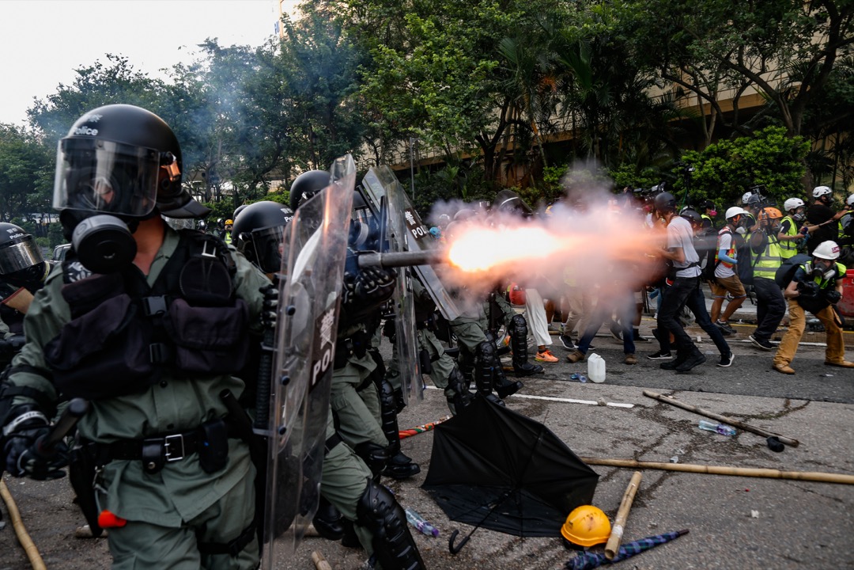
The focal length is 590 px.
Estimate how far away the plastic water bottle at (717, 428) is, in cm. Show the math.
Edge pixels: (698, 423), (736, 433)
Actual size: about 30.7 cm
Size in the image = sqrt((736 - 698)^2 + (433 - 423)^2) = 39 px
Distance = focal length * actual size / size in the image = 590 * 30.7 / 39 = 464.4 cm
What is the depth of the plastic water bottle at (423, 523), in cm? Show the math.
Edge pixels: (404, 509), (438, 536)
Actual size: about 24.4 cm
Size in the image = sqrt((438 - 404)^2 + (536 - 509)^2) = 43 px
Distance = focal length * actual size / size in the image = 590 * 24.4 / 43 = 334.8 cm
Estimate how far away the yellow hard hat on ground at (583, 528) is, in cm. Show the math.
Edge pixels: (561, 528), (611, 528)
Actual size: about 26.3 cm
Size in the image = 611 - 561 = 50 px
Distance = focal length * actual size / size in the image = 590 * 26.3 / 50 = 310.3 cm
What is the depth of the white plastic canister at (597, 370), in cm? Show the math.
Edge pixels: (595, 353), (595, 383)
Actual size: about 31.6 cm
Size in the image = 383 - 353 = 30 px
Distance = focal length * actual size / size in the image = 590 * 31.6 / 30 = 621.5 cm
